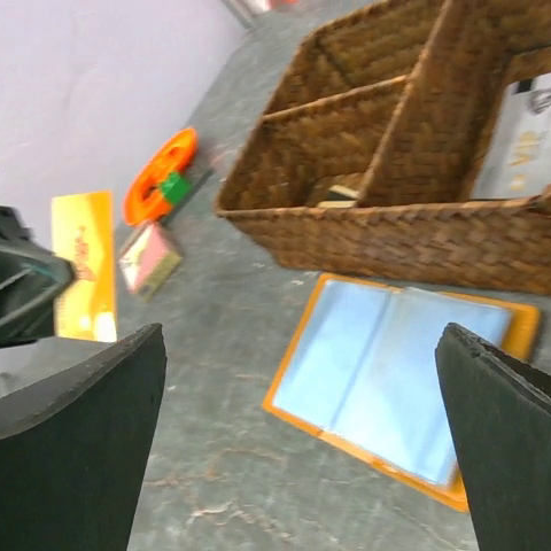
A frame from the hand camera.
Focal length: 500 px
<question>Robot, how far are your fingertips from the beige credit card near 84,209? Report lengths in cm. Roughly is fine.</question>
<answer>19 cm.</answer>
<question>I need to know whether the brown woven divided tray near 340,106 is less than 14 cm from the hand's fingertips.</question>
<answer>No.</answer>
